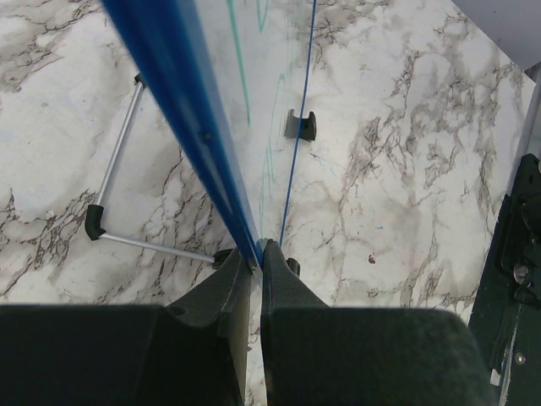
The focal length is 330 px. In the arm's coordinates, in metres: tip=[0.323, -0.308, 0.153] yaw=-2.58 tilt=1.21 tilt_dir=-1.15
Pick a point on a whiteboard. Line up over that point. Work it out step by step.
Whiteboard: pixel (177, 118)
Going straight down, the gripper lands at: (207, 279)
Gap right in the image ≈ -0.044 m
Gap up in the image ≈ 0.002 m
Image right, in the arm's axes = (cos(yaw), sin(yaw)) = (cos(-2.58), sin(-2.58)) = (-0.846, -0.533)
Image up, in the arm's axes = (-sin(yaw), cos(yaw)) = (0.533, -0.846)
Move = gap right × image right + gap up × image up = -0.044 × (-0.846, -0.533) + 0.002 × (0.533, -0.846) = (0.038, 0.022) m
New position = tip + move = (0.323, -0.308) + (0.038, 0.022) = (0.361, -0.286) m
Distance to move = √(0.038² + 0.022²) = 0.044 m
Lined up to begin with (within 0.02 m)? 0.044 ≥ 0.02, so no
